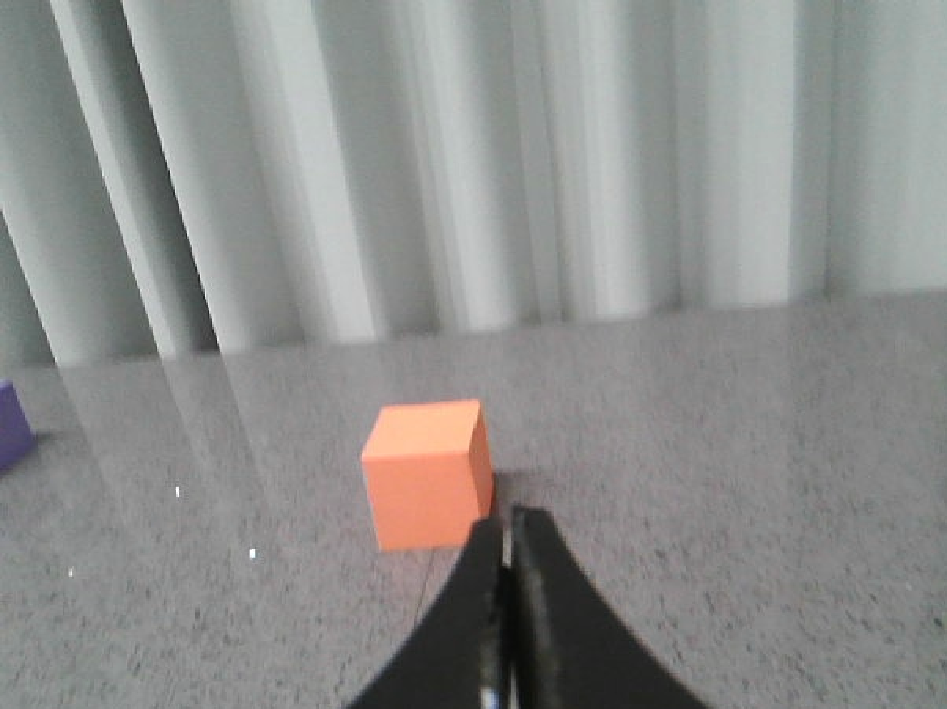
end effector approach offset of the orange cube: 272 millimeters
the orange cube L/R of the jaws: left
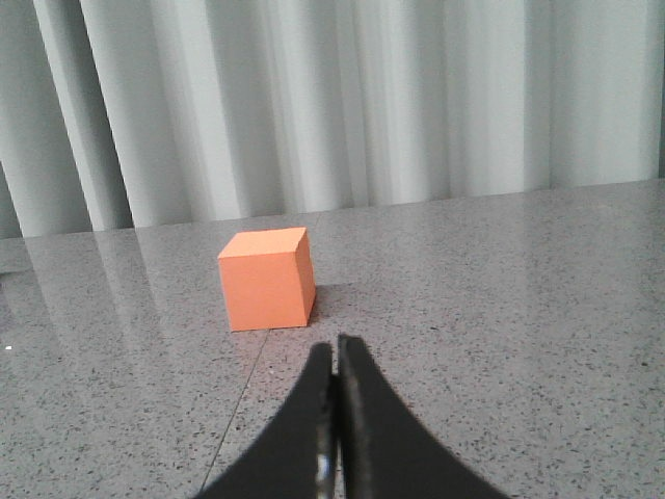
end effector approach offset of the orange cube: 251 millimeters
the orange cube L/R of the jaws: left
